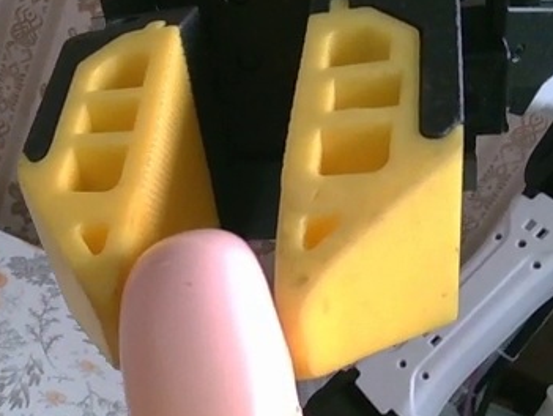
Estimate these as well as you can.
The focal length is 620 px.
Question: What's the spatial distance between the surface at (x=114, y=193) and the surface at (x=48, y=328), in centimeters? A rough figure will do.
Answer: 55 centimeters.

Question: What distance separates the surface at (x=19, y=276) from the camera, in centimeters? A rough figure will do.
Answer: 64 centimeters.

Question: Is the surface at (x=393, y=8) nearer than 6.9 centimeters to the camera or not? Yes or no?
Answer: No.

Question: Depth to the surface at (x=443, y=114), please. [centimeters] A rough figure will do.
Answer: 9 centimeters.

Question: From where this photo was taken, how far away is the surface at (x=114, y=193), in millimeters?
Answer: 96 millimeters.

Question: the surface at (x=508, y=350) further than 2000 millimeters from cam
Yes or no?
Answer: No.

